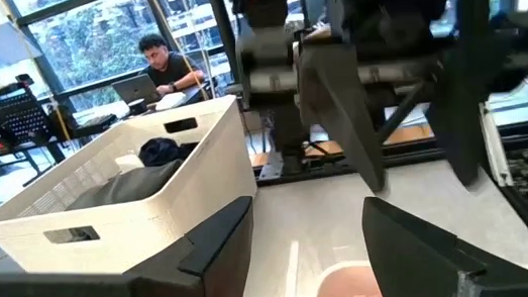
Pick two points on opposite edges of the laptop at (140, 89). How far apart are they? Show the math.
Physical span ≈ 25.4 cm
Endpoints: (121, 97), (154, 85)
Apparent span = √((154 - 121)² + (97 - 85)²) = 35 px
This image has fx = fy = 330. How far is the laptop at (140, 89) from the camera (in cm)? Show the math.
Distance = focal length · physical span / apparent span = 330 · 25.4 / 35 = 239.5 cm
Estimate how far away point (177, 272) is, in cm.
6.1
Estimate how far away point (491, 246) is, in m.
0.458
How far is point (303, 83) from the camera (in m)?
0.192
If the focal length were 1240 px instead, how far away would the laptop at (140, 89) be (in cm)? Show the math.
Distance = focal length · physical span / apparent span = 1240 · 25.4 / 35 = 899.9 cm
